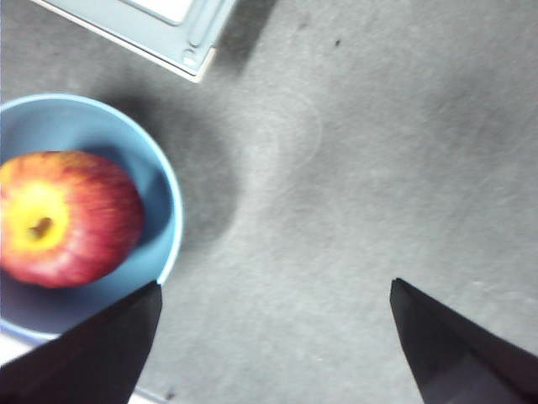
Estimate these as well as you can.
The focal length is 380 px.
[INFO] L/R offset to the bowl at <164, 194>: 6.9 cm to the left
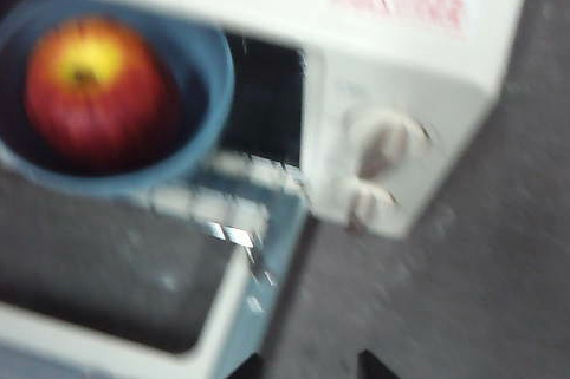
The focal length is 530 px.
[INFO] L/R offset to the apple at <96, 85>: 10.1 cm to the left
